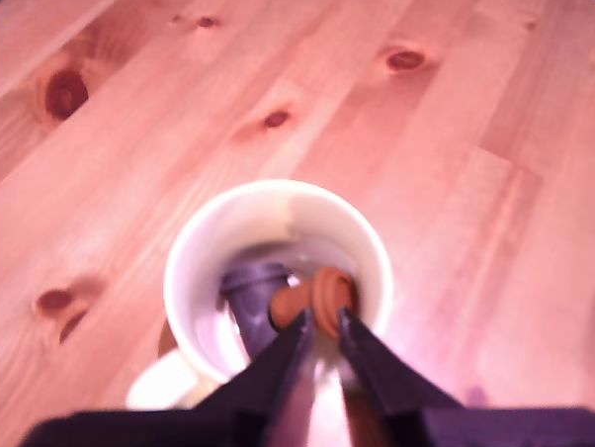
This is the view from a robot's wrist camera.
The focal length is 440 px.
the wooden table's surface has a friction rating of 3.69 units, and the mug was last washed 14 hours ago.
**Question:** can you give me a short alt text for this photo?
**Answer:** gripper over a white mug holding two capsules

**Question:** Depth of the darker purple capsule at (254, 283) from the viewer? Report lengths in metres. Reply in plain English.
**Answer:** It's about 0.201 m away.

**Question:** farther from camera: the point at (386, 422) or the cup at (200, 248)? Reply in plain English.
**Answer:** Probably the cup at (200, 248).

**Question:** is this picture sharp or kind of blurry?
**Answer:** kind of blurry

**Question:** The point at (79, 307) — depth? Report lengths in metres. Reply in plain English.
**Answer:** About 0.232 m.

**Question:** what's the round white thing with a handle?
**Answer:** a mug

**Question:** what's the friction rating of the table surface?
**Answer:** the table surface's friction rating is 3.69 units.

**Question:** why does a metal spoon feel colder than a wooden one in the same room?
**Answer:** metal conducts heat away from your hand faster than wood does.

